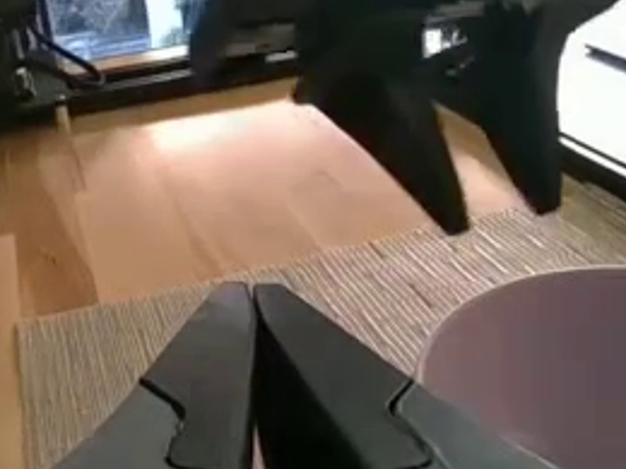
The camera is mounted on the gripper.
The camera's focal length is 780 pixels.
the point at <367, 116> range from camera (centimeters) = 28.7
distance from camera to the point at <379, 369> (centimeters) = 8.1
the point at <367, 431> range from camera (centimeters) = 6.8
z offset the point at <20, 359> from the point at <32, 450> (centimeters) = 5.8
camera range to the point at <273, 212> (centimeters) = 52.4
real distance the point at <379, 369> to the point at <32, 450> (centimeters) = 28.6
